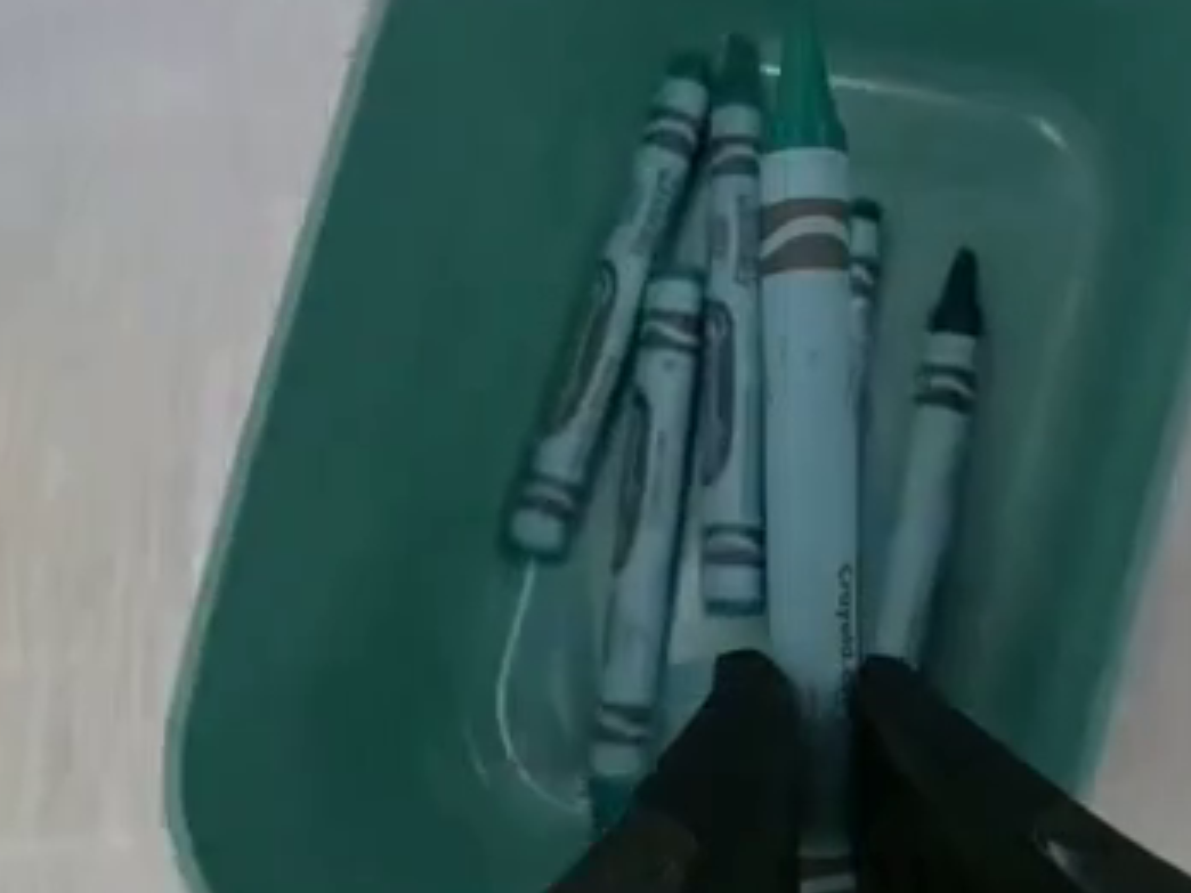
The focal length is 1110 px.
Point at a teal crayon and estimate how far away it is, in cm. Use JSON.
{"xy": [562, 456], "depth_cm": 17.3}
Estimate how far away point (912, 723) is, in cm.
8.9
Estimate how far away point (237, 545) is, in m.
0.127
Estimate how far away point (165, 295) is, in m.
0.200
